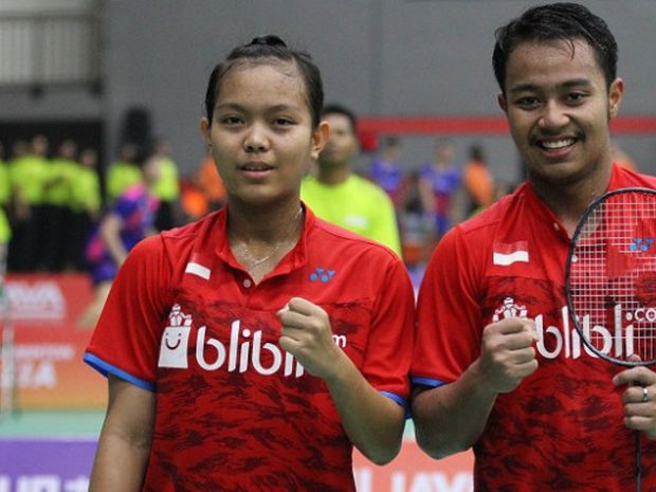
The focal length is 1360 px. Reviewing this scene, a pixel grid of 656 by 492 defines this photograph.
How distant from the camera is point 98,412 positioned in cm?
891

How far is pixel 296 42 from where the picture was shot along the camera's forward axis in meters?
2.98

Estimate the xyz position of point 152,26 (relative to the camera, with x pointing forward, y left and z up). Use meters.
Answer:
(19.31, 2.49, 3.11)

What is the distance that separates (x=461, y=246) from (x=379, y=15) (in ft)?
53.7

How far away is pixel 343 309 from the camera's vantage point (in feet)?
8.71

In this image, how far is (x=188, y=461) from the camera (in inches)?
103

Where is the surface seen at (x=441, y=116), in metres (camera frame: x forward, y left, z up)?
(18.72, -1.57, 1.78)

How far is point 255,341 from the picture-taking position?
2619 millimetres

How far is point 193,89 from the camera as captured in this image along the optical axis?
19.3m

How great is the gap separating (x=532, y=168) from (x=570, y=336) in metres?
0.34

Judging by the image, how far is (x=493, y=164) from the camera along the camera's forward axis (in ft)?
59.7

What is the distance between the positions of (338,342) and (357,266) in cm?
17

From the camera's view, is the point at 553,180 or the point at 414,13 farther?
the point at 414,13

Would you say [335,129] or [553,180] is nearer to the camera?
[553,180]

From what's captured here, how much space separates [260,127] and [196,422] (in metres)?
0.59

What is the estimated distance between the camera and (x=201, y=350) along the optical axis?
2.64 m

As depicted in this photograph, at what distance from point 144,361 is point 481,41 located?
15959 millimetres

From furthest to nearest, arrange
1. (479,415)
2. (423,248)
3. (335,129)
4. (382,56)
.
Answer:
(382,56), (423,248), (335,129), (479,415)

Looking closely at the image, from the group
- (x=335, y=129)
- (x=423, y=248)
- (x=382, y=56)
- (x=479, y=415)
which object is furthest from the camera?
(x=382, y=56)

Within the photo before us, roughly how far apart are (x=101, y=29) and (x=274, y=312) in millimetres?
17929

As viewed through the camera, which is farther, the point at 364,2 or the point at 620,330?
the point at 364,2

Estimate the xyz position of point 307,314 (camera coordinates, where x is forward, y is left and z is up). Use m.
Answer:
(2.38, 0.04, -0.12)

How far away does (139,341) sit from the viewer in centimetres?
272
